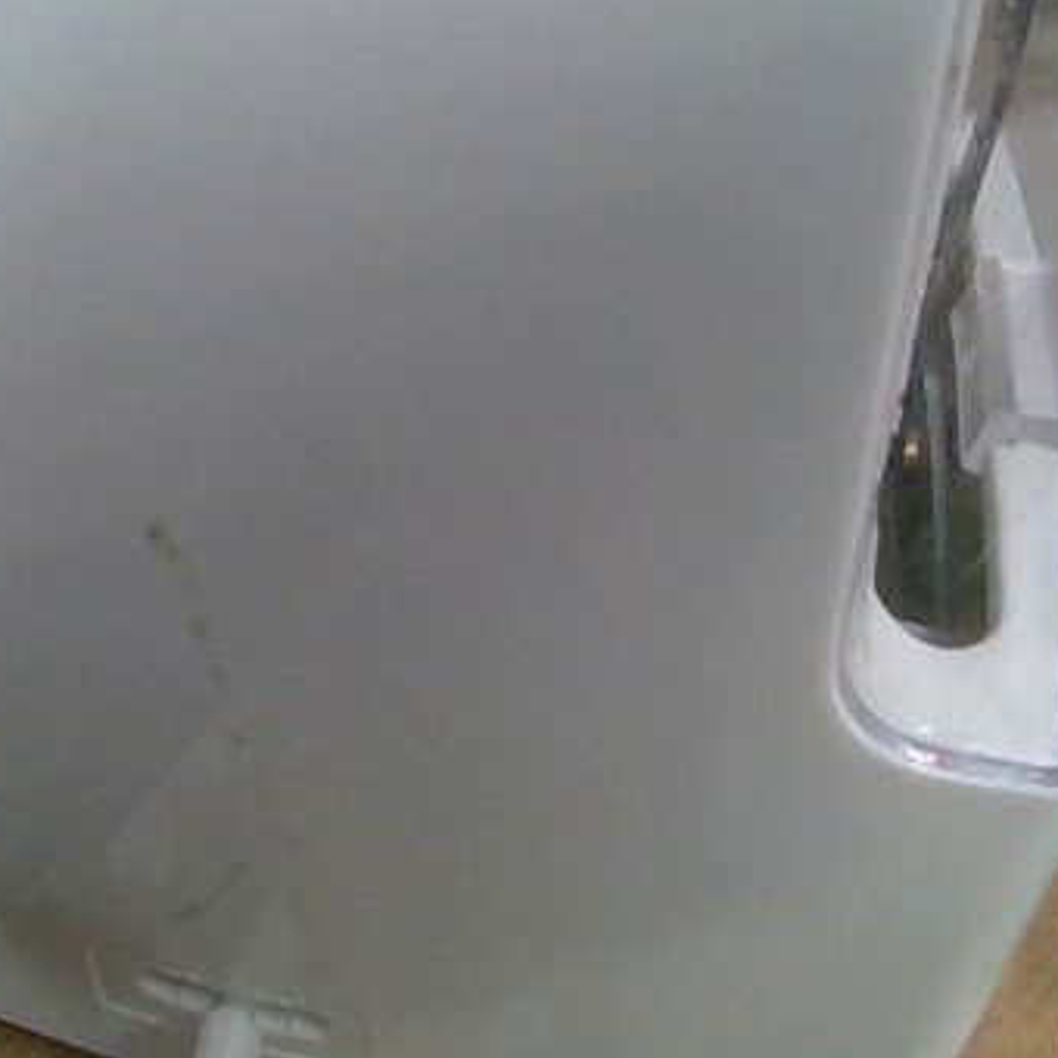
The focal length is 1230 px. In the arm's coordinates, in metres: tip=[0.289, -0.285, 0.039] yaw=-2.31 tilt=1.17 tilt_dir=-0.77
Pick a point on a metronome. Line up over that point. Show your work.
Metronome: at (322, 418)
Spot straight below the gripper: (509, 989)
Gap right in the picture ≈ -0.014 m
Gap up in the picture ≈ 0.009 m
Picture right, in the arm's axes = (cos(yaw), sin(yaw)) = (cos(-2.31), sin(-2.31)) = (-0.674, -0.739)
Picture up, in the arm's axes = (-sin(yaw), cos(yaw)) = (0.739, -0.674)
Move = gap right × picture right + gap up × picture up = -0.014 × (-0.674, -0.739) + 0.009 × (0.739, -0.674) = (0.016, 0.004) m
Target = tip + move = (0.289, -0.285) + (0.016, 0.004) = (0.305, -0.281) m
Length of the move = √(0.016² + 0.004²) = 0.016 m
Lined up already (within 0.02 m)? 0.016 < 0.02, so yes
